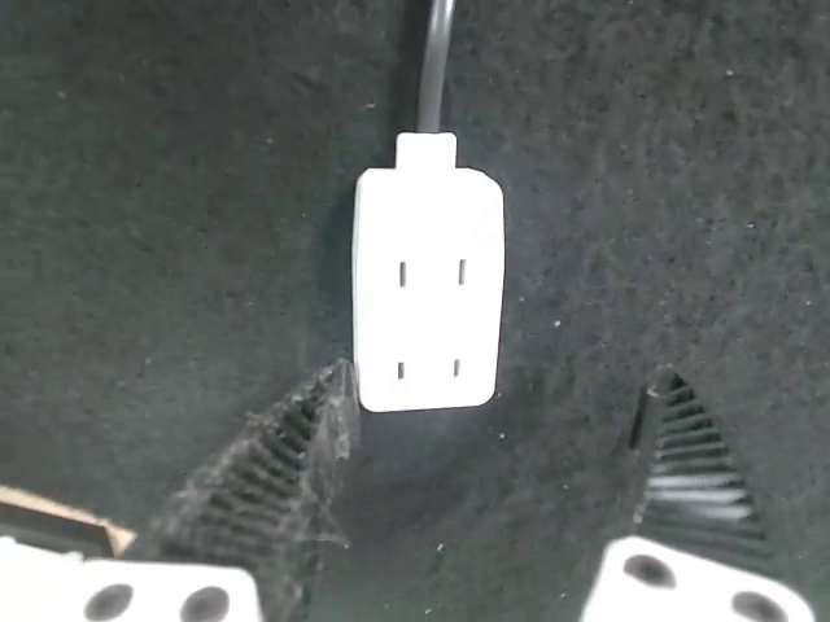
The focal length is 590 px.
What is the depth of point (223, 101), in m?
0.114
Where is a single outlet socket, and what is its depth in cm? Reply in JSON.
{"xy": [428, 292], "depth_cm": 12.2}
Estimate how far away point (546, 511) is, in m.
0.161
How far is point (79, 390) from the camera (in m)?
0.127
